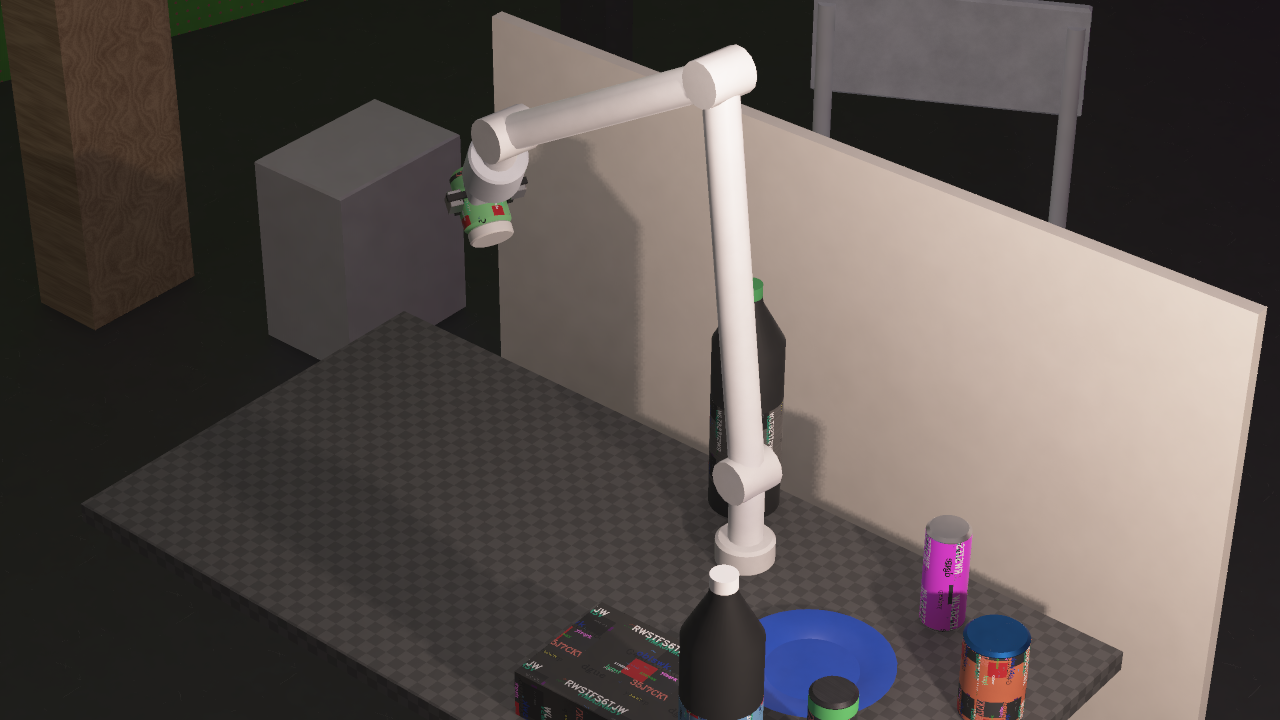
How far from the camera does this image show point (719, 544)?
330.4 centimetres

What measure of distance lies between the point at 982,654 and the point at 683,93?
68.8 cm

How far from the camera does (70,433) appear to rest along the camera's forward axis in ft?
15.57

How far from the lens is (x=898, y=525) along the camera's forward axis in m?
3.65

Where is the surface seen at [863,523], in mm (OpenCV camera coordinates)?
(294, 215, 3686)

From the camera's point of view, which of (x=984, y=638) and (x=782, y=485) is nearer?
(x=984, y=638)

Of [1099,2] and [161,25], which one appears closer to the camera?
[161,25]

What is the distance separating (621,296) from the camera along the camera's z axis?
3.80 meters

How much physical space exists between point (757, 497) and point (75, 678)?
1.40 m

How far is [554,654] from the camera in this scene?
3.09m

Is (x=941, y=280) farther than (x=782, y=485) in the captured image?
No

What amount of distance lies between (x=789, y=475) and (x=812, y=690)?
0.83 metres

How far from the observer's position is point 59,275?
5.00m

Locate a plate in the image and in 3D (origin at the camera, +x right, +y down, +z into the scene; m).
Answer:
(820, 654), at (0.205, 0.334, 3.181)

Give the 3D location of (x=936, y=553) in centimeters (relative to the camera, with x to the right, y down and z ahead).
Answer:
(33.5, 21.8, 316.1)

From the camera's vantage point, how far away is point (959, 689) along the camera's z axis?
3.08 meters

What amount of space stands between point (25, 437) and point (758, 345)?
1885 mm

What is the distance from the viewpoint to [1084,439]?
337.1 centimetres
